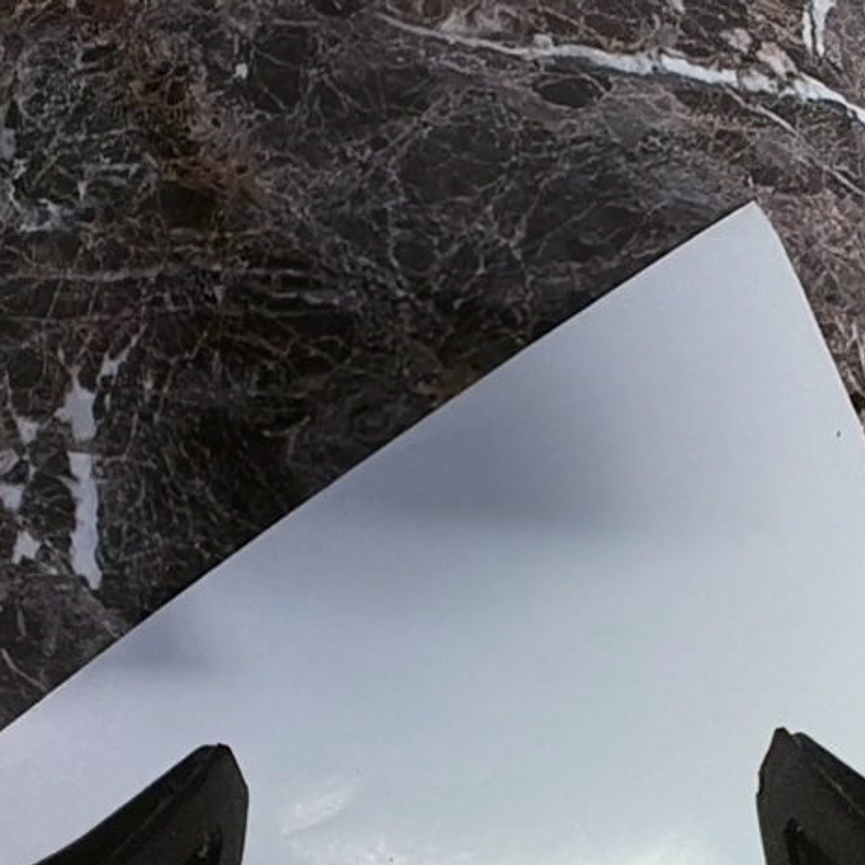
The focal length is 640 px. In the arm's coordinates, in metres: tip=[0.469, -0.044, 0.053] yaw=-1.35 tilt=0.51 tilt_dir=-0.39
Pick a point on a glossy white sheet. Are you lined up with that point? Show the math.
Glossy white sheet: at (511, 663)
Spot straight below the gripper: (452, 707)
Gap right in the picture ≈ 0.013 m
Gap up in the picture ≈ 0.008 m
Picture right, in the arm's axes = (cos(yaw), sin(yaw)) = (cos(-1.35), sin(-1.35)) = (0.219, -0.976)
Picture up, in the arm's axes = (-sin(yaw), cos(yaw)) = (0.976, 0.219)
Move = gap right × picture right + gap up × picture up = 0.013 × (0.219, -0.976) + 0.008 × (0.976, 0.219) = (0.011, -0.011) m
Goal = tip + move = (0.469, -0.044) + (0.011, -0.011) = (0.480, -0.055) m
Distance to move = √(0.011² + (-0.011)²) = 0.016 m
Lined up (within 0.02 m)? 0.016 < 0.02, so yes
